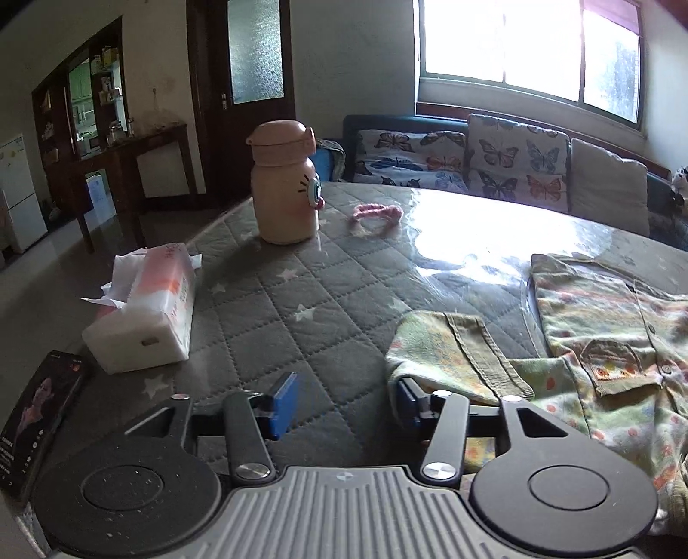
Query: Need depth of pixel column 385, row 128 from the camera. Answer in metres.
Result: 1.64 meters.
Query: How far away from the viewer does pixel column 359, row 310 sit (metres)?
Result: 0.29 meters.
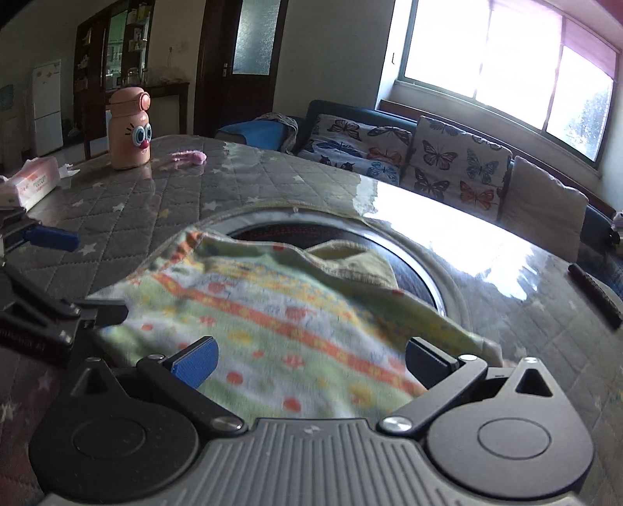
Query: Need depth of pixel column 367, row 187 from the camera. Answer in metres.
Result: 0.48 meters.
Query: How far away from the viewer does pixel column 423, row 125 sit (metres)?
Result: 1.45 meters.
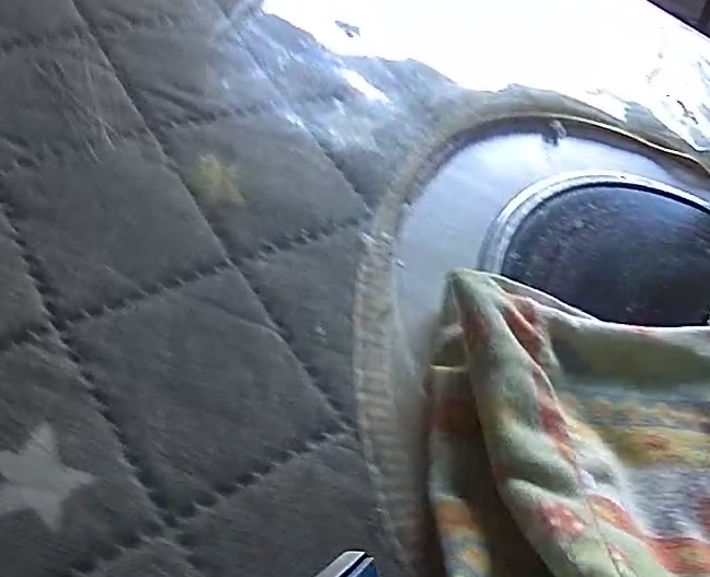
Query: Need depth of pixel column 284, row 572 from the camera. Answer in metres.
Result: 0.17 meters.
Query: How far away from the viewer does pixel column 391, row 154 sit (metres)?
Result: 0.28 meters.
